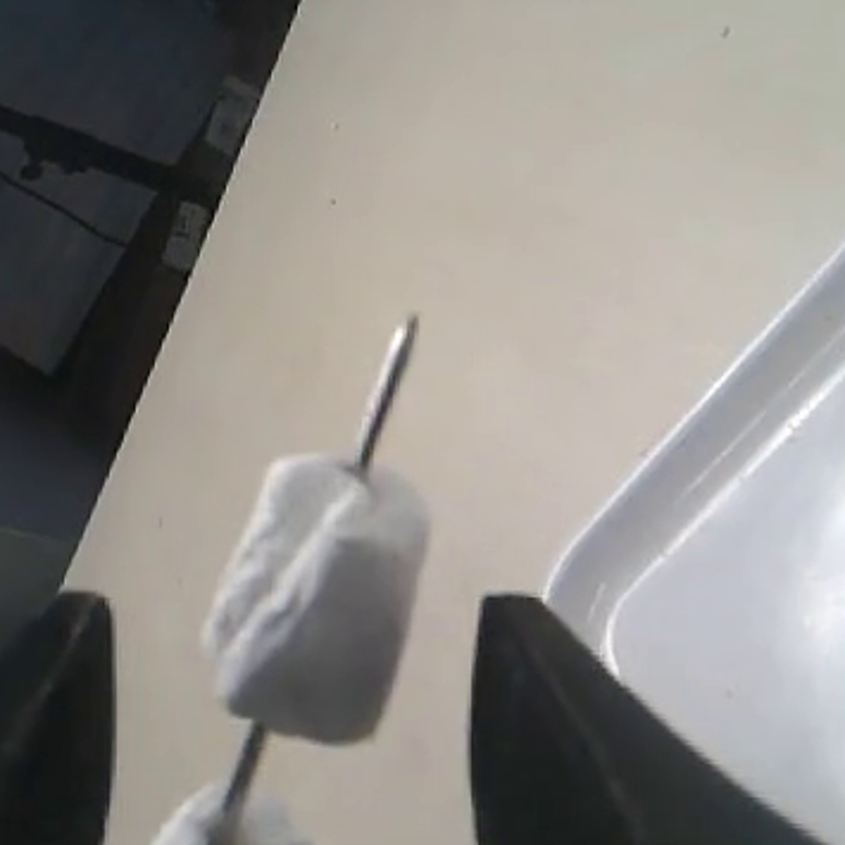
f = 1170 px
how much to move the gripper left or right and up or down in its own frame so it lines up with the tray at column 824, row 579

0.107 metres to the right, 0.052 metres down

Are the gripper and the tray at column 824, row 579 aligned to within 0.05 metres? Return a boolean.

False

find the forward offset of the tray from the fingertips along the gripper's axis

0.105 metres

